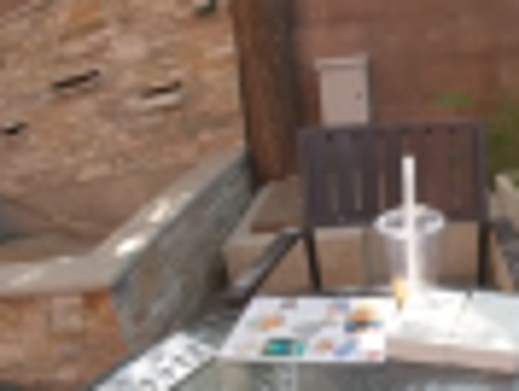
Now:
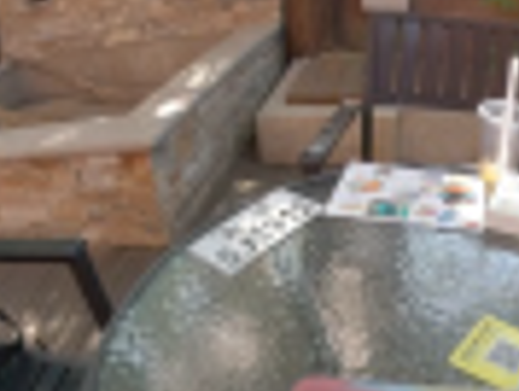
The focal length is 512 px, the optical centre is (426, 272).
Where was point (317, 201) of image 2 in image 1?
[214, 344]
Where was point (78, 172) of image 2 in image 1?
[48, 311]
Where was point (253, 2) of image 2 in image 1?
[216, 130]
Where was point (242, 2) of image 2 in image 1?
[205, 131]
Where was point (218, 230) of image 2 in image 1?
[111, 381]
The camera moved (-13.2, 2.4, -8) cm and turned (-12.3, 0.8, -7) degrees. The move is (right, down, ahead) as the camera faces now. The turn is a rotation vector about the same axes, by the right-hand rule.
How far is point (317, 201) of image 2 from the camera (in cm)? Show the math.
Match in image 1: (214, 344)
Lens distortion: too large to triangulate
Estimated depth: about 69.0 cm
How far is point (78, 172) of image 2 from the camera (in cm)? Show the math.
Match in image 1: (48, 311)
Lens distortion: too large to triangulate
Estimated depth: about 153.1 cm
